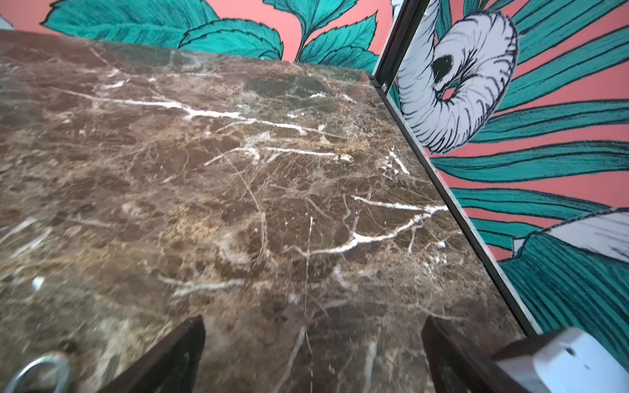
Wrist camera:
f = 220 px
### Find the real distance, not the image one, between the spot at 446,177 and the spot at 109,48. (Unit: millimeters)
511 mm

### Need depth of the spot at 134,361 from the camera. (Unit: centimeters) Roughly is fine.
13 cm

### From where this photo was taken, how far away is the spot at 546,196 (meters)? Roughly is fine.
0.23 m

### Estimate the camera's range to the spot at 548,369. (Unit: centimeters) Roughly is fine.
12 cm

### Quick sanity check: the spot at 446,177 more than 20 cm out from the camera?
yes

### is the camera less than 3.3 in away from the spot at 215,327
no

